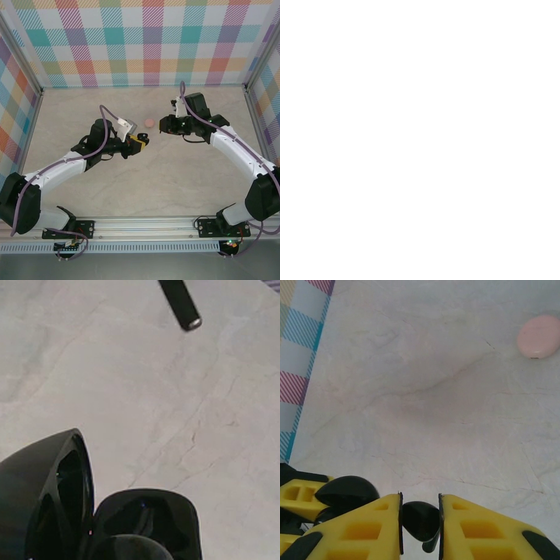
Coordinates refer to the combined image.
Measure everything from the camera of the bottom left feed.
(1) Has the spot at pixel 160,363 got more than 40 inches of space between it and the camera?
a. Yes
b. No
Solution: b. No
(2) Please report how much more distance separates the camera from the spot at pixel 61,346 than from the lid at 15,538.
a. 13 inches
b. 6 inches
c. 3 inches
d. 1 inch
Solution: a. 13 inches
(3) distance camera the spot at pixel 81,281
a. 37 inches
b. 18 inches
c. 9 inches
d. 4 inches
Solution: b. 18 inches
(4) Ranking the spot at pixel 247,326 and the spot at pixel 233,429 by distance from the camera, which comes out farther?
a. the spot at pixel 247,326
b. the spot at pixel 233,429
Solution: a. the spot at pixel 247,326
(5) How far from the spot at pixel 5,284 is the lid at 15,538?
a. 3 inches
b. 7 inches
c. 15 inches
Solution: c. 15 inches
